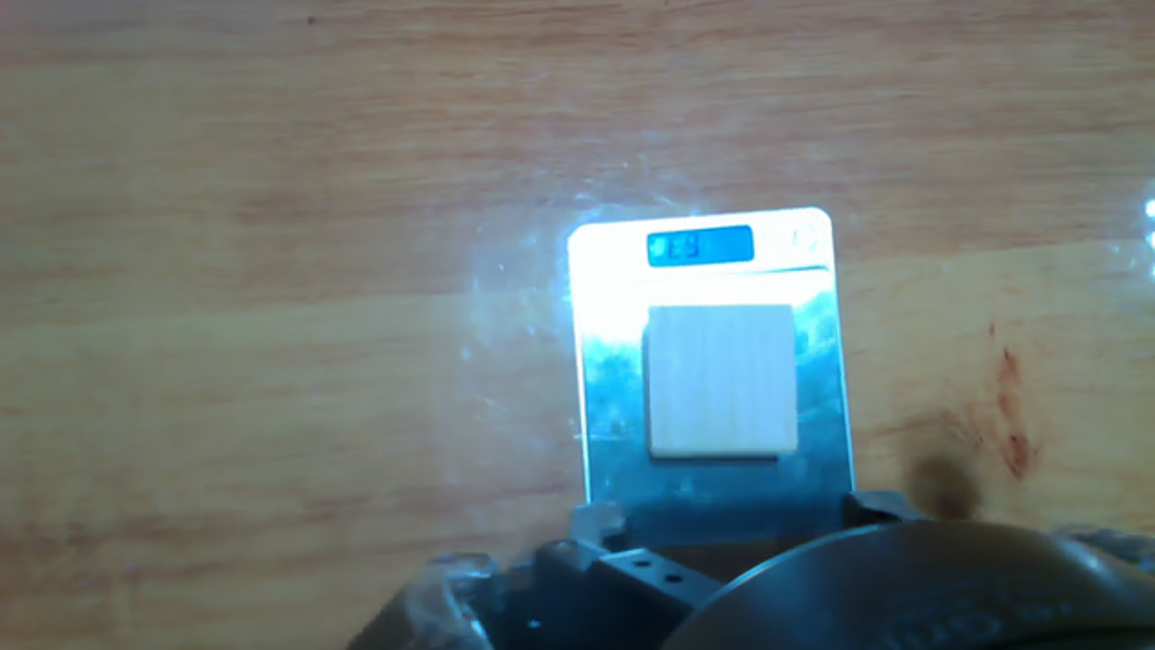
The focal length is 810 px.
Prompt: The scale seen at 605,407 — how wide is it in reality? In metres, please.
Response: 0.104 m

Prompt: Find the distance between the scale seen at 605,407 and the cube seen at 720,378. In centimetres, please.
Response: 6.7 cm

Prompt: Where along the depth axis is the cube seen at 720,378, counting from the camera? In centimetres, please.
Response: 26.9 cm

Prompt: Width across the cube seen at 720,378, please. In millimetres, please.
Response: 49 mm

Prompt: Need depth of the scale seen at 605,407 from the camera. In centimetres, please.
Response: 32.4 cm

